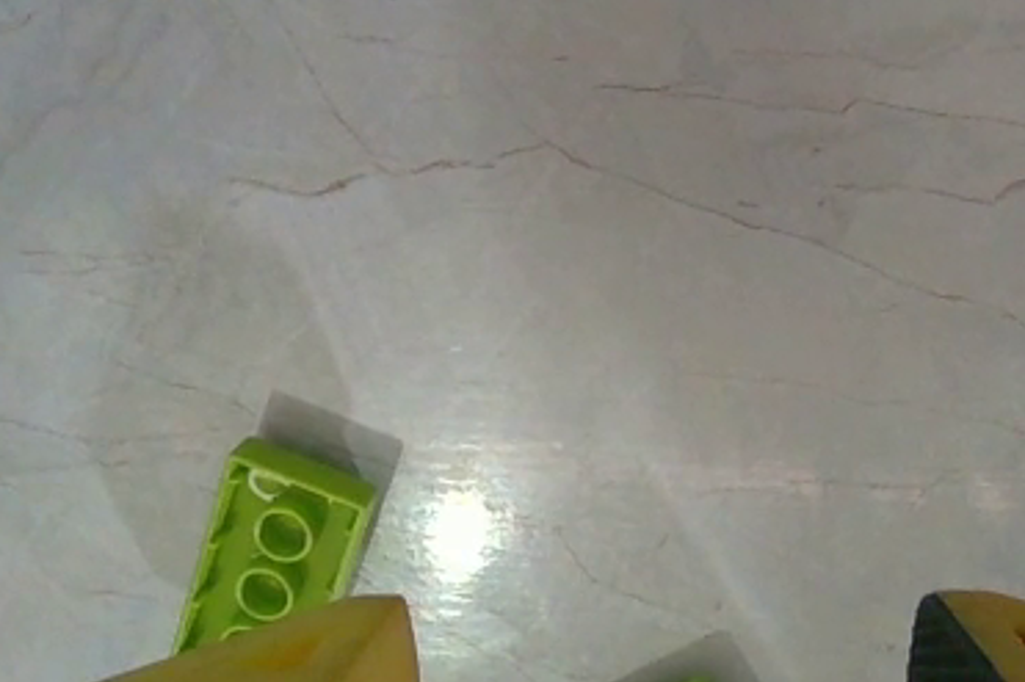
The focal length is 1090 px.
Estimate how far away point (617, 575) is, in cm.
24.4
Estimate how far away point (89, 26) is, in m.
0.22
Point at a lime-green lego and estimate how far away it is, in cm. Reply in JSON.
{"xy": [288, 514], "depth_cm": 24.0}
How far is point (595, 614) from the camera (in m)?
0.25
